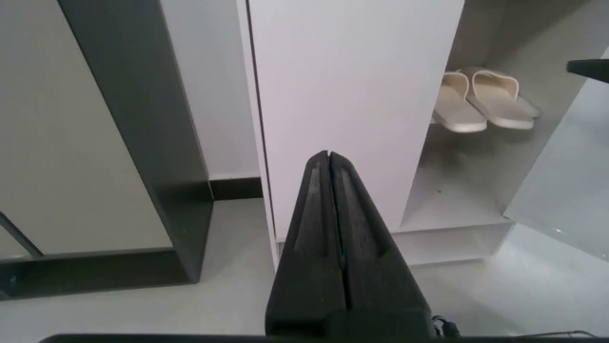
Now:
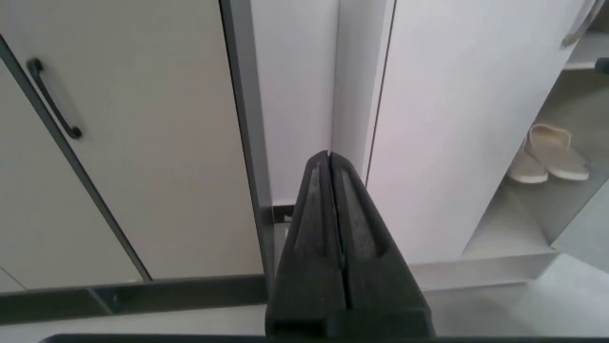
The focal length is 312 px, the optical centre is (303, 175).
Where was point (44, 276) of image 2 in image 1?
out of view
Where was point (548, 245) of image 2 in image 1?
[501, 214]
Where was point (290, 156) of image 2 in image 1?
[218, 122]
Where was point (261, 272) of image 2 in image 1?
[169, 245]
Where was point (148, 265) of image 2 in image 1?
[31, 237]
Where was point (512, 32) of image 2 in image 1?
out of view
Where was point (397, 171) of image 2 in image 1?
[296, 114]
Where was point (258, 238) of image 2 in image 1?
[152, 203]
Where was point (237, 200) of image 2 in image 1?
[110, 153]
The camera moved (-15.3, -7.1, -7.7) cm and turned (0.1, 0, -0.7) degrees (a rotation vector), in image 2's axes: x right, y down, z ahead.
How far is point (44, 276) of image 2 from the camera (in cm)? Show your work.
Same point in image 1: out of view, so can't triangulate
Depth by eye: about 56.7 cm
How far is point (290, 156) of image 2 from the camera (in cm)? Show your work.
Same point in image 1: (218, 122)
Lens distortion: small
Corrected for the turn = (218, 122) rotated by (-0.1, 0, 0.7) degrees = (219, 122)
Disparity in x = 219 - 290 = -71 px
Pixels from centre = 219 - 303 = -84 px
Depth = (focal length * move right - pixels from centre * move ahead) / disparity = (312 * (-15.3) - (-84) * (-7.7)) / (-71) = (-4773.6 - 646.8) / (-71) = -5420.4 / (-71) = 76.3 cm
